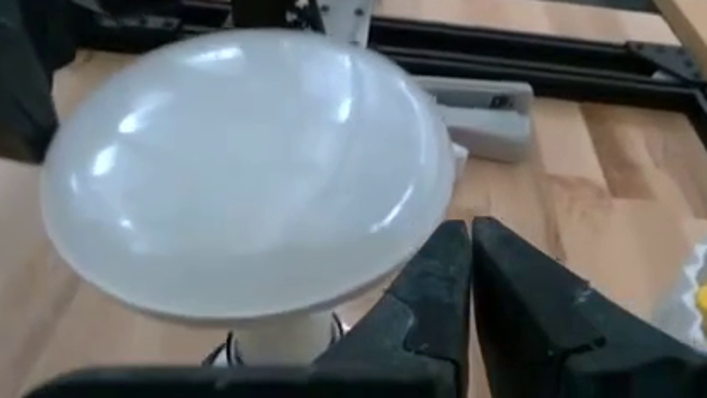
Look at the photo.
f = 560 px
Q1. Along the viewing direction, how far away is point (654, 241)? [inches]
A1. 13 in from the camera.

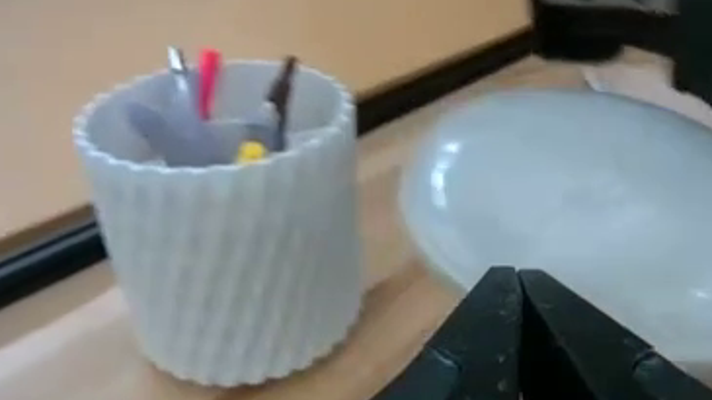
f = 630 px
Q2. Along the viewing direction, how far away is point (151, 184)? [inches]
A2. 10 in from the camera.

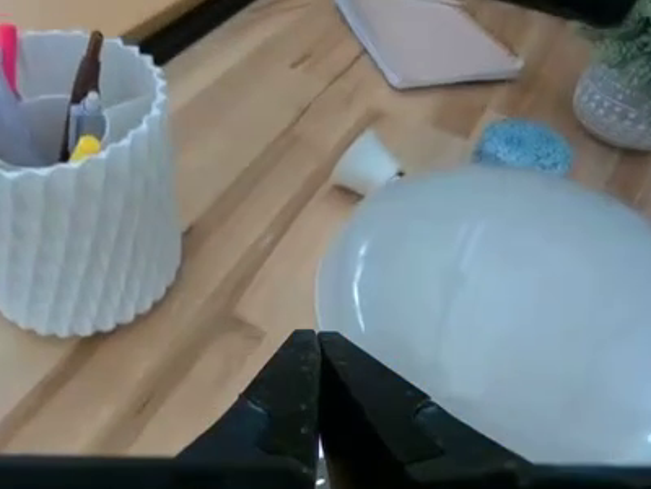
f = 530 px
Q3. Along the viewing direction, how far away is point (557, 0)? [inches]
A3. 8 in from the camera.

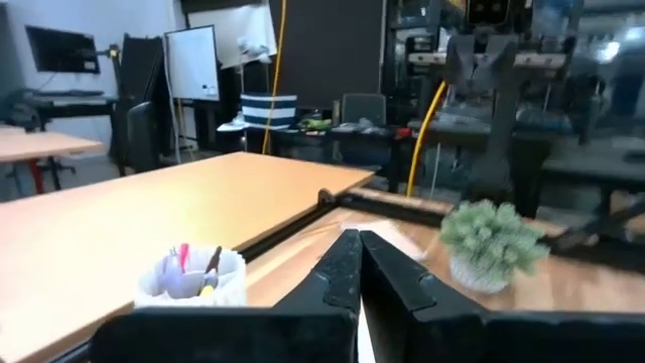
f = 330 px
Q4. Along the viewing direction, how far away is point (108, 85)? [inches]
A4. 124 in from the camera.

